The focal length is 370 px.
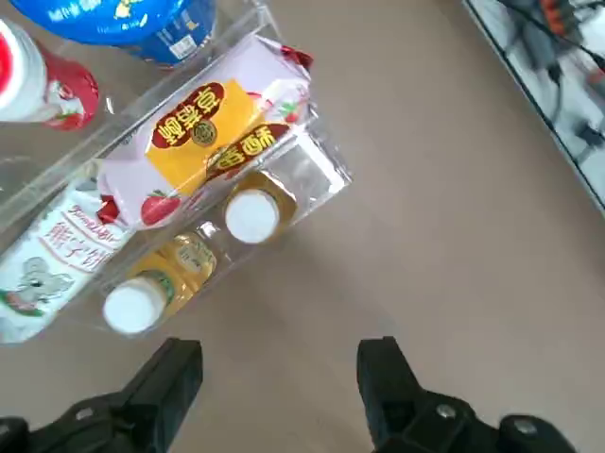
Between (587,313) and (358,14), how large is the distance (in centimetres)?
47.5

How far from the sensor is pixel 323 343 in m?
0.465

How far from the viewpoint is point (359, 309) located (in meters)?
0.460

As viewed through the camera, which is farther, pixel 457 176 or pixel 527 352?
pixel 527 352

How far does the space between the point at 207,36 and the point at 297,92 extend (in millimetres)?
67

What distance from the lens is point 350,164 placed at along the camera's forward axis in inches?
16.99

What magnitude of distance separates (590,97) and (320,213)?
34.3cm

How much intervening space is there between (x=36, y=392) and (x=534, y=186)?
67.2 cm

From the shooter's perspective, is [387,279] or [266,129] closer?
[266,129]

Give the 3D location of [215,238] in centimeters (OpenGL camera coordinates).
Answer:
(-10.8, -0.9, -43.7)

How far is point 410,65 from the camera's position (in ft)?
1.371

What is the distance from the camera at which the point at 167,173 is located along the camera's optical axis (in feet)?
0.820

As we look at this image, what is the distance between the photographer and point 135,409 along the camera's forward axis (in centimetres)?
9.4

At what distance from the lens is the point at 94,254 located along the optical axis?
0.888ft

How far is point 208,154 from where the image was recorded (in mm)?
253

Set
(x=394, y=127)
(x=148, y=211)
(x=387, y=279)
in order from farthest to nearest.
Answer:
(x=387, y=279) > (x=394, y=127) > (x=148, y=211)

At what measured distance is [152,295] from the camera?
0.288 m

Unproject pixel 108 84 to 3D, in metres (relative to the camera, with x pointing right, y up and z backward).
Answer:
(-0.220, 0.163, -0.405)

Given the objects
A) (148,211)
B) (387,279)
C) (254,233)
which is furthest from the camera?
(387,279)

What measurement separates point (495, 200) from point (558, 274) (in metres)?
0.132

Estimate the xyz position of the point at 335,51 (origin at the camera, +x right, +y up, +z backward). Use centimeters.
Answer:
(3.4, 20.3, -41.1)

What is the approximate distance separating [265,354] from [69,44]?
422mm
